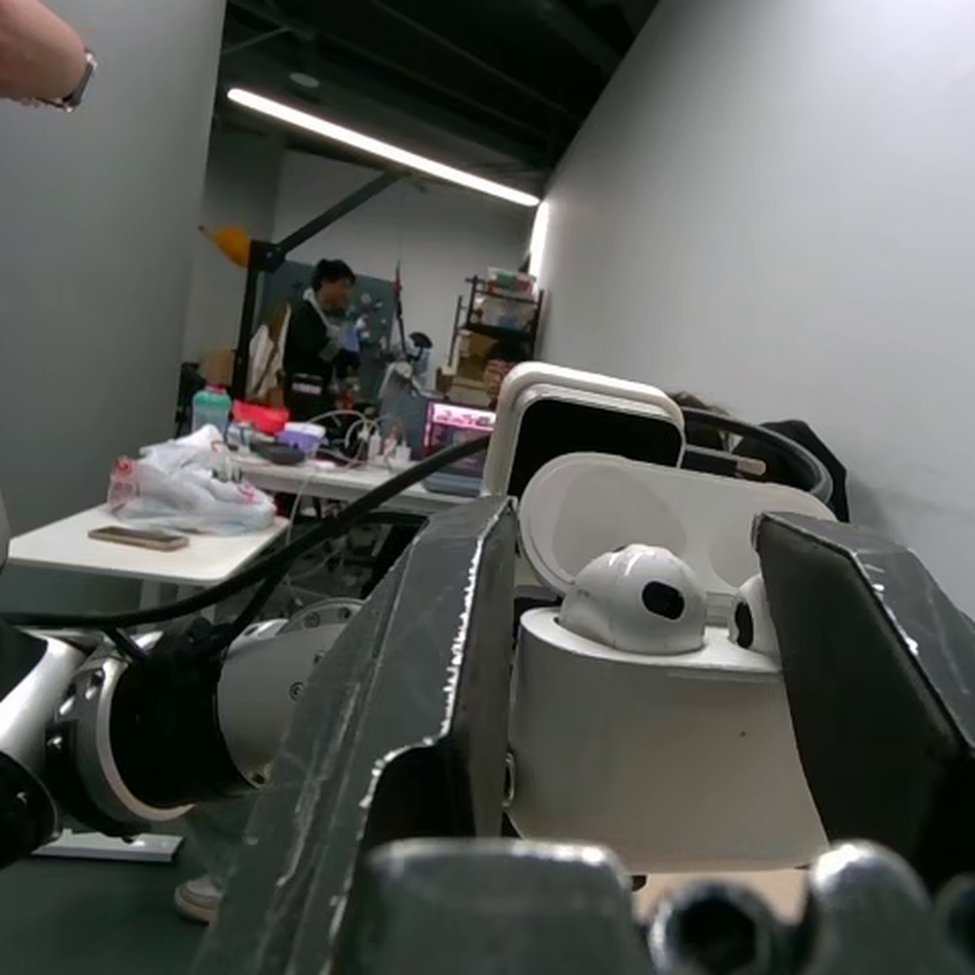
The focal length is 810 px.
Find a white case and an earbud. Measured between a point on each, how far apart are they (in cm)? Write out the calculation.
White case: at (661, 760), depth ≈ 10.1 cm
Earbud: at (636, 600), depth ≈ 10.9 cm
Difference in the image plane ≈ 2.0 cm
Depth difference = 10.9 - 10.1 = 0.8 cm
Distance = √(difference in the image plane² + depth difference²) = √(2.0² + 0.8²) = 2.2 cm
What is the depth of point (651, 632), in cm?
10.8
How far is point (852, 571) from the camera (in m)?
0.074
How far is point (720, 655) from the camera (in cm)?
10.5
